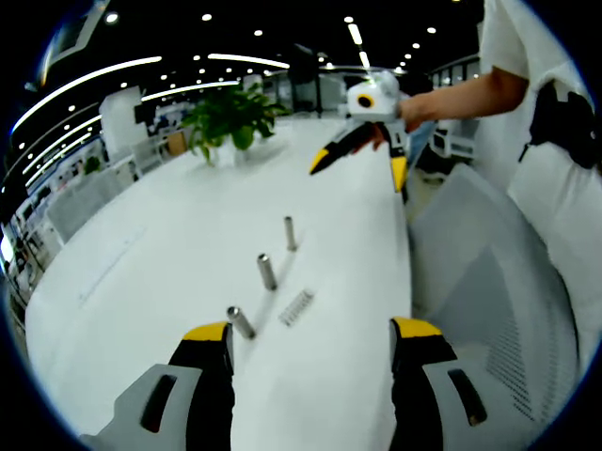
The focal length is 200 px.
Q1. Give the depth of the surface at (x=159, y=117) relative to the camera. (in meters) Return JSON.
A1. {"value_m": 3.609}

Q2. If I'm looking through this camera, how far away is the surface at (x=233, y=387)? (in meters) Return JSON.
A2. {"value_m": 0.148}

Q3. Give me the range from the camera to the surface at (x=440, y=209). (in meters) Return JSON.
A3. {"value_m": 0.273}

Q4. What's the depth to the surface at (x=313, y=257)? (in meters) Return JSON.
A4. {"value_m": 0.295}

Q5. need distance the surface at (x=334, y=309) to the surface at (x=159, y=117)
(in meters) Return JSON.
A5. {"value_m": 6.106}

